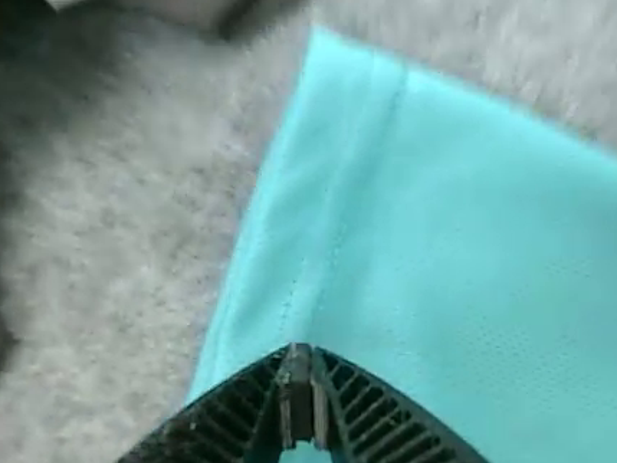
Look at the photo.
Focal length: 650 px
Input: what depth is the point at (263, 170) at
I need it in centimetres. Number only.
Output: 13.6
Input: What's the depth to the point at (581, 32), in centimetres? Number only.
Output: 13.4
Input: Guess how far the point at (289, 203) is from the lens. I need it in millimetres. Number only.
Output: 135
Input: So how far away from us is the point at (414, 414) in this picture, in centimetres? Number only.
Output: 10.2
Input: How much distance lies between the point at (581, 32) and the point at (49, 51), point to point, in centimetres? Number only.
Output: 10.8
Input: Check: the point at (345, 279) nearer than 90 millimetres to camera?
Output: no
